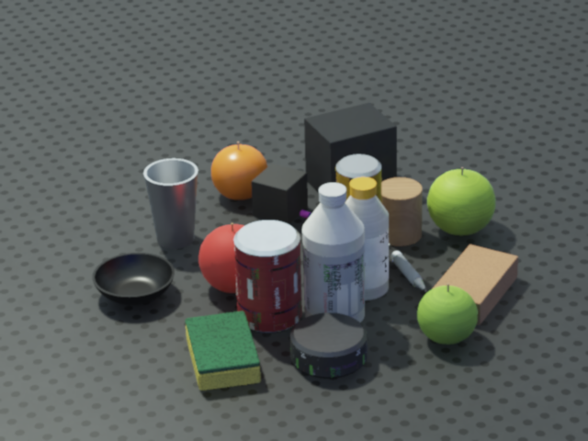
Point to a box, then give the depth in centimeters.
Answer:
(347, 140), 224.9 centimeters

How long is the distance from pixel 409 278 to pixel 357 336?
0.564 ft

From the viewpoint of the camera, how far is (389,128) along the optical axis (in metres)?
2.269

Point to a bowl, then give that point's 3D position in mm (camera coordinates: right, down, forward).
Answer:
(133, 277), at (-190, 68, 2146)

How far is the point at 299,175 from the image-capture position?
2.256 metres

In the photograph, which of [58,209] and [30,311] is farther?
[58,209]

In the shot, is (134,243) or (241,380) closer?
(241,380)

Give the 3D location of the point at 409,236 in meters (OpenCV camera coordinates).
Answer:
(0.140, 0.020, 2.195)

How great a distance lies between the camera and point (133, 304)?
2.089 metres

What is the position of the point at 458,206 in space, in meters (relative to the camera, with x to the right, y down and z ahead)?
(0.198, -0.017, 2.171)

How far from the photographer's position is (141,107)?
2539 mm

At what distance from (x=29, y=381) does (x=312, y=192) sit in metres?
0.509

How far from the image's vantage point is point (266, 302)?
2.022m

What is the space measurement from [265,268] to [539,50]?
2.720 ft

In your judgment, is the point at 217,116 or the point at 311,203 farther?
the point at 217,116

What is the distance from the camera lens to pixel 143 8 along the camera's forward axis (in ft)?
9.276

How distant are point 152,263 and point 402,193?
1.027ft

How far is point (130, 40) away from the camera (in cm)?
272.7

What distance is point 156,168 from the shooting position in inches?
86.72
